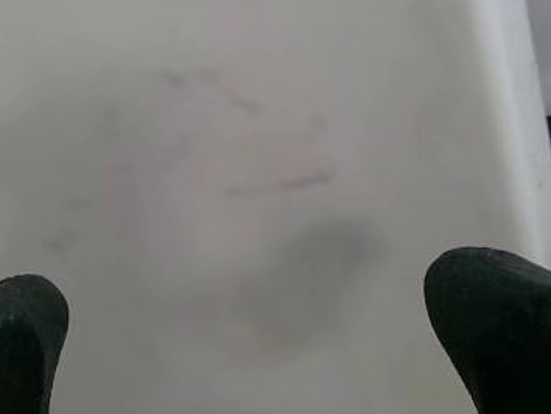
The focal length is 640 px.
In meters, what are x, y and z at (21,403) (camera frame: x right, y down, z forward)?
(-0.032, 0.025, 0.077)

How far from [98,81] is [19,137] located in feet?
0.15

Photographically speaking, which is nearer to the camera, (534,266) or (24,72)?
(534,266)

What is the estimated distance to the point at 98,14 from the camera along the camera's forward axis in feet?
0.61

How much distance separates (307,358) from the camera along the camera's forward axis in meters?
0.22

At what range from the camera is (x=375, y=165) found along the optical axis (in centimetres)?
17.6

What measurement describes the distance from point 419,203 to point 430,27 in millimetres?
47

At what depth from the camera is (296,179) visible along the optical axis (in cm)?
18.9

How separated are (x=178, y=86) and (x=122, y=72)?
2.0 cm

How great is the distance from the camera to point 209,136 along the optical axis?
194 mm

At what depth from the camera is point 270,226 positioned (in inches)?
7.90

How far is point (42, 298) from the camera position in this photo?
0.294 ft

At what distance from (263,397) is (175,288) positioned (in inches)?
2.08

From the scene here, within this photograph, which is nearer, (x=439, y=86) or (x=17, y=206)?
(x=439, y=86)

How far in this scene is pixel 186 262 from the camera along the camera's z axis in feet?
0.73

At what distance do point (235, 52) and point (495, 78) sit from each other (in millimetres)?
67

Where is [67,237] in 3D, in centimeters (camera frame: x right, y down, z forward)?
(-8.0, 1.2, 23.8)

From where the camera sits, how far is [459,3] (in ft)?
0.48

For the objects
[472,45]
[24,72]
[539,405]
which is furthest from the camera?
[24,72]

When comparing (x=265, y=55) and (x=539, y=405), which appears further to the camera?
(x=265, y=55)

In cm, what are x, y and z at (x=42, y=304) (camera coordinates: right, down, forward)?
(-3.3, 1.4, 8.8)

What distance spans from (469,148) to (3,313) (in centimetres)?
12.2

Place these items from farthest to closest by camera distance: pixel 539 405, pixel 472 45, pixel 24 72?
pixel 24 72
pixel 472 45
pixel 539 405
